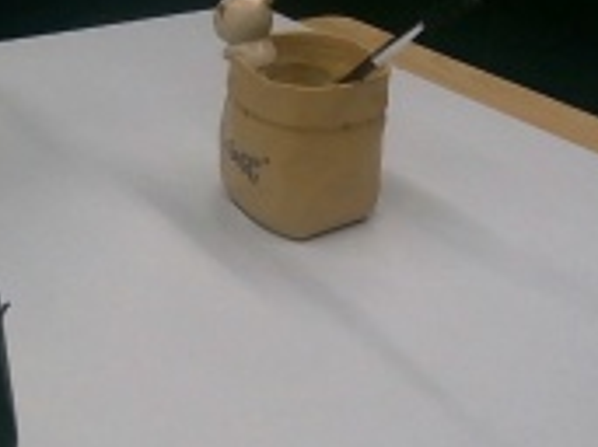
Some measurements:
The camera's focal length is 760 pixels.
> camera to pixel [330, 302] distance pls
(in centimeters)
about 32.2 cm
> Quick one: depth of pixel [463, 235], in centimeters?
about 37.4 cm
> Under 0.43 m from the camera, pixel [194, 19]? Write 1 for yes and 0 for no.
0
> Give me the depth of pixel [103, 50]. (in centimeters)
about 58.2 cm
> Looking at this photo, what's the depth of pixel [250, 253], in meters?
about 0.351 m
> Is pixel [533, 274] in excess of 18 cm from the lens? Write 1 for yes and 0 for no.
1
